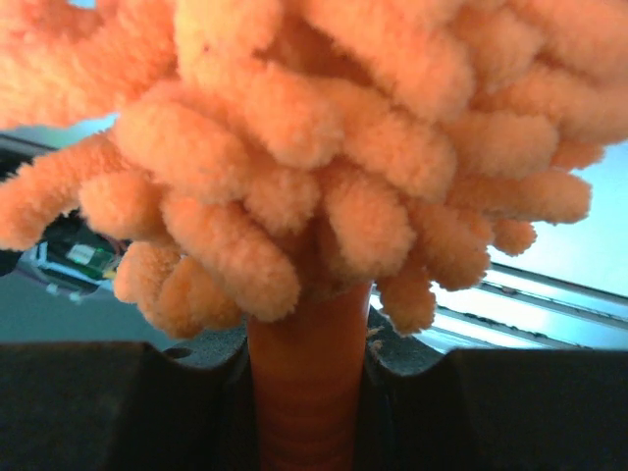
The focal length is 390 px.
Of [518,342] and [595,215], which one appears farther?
[518,342]

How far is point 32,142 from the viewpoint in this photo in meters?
0.361

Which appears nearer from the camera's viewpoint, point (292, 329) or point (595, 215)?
point (292, 329)

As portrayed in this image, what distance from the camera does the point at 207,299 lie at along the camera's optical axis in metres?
0.062

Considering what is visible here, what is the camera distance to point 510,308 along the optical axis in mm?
293

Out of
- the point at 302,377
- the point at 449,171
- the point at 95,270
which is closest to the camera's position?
the point at 449,171

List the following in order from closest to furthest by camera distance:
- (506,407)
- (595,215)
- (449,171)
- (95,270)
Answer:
1. (506,407)
2. (449,171)
3. (595,215)
4. (95,270)

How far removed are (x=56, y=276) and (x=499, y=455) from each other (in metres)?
0.480

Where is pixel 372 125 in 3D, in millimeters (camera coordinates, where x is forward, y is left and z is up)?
(54, -8, 16)

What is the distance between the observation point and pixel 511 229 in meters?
0.079

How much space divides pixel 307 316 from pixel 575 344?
0.993ft

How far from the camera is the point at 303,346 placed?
0.075 metres

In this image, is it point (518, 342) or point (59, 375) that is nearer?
point (59, 375)

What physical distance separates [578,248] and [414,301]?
255mm

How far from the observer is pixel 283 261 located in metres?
0.056

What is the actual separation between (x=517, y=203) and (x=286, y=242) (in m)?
0.040

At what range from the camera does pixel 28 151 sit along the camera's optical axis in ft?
1.195

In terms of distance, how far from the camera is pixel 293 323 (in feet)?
0.239

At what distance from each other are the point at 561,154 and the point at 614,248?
25.1cm

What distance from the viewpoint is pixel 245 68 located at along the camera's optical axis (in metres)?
0.051

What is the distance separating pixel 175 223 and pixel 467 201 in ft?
0.153

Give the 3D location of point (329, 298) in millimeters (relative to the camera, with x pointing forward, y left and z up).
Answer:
(69, -3, -10)

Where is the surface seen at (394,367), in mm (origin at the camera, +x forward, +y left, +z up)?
(74, -16, -24)
